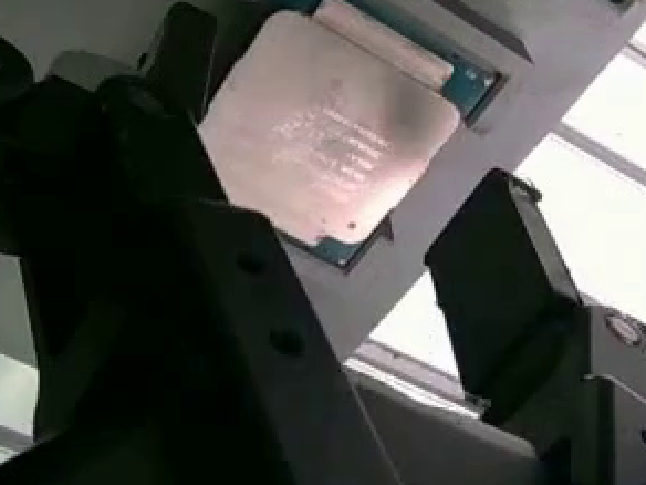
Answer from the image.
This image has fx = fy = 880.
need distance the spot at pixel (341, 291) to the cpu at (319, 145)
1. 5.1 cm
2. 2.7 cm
1
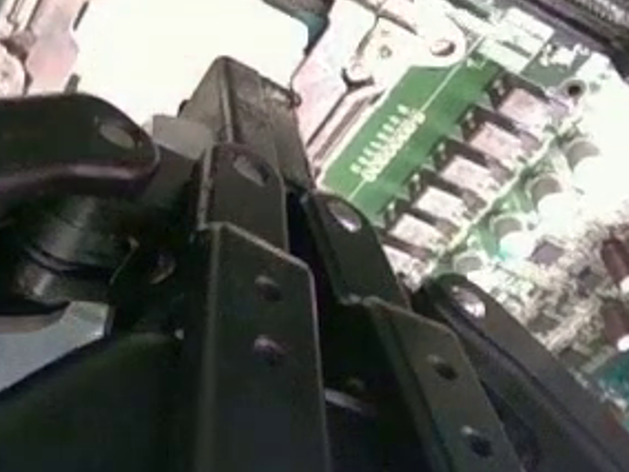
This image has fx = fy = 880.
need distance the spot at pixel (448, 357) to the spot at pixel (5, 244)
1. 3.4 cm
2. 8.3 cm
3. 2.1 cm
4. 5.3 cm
4
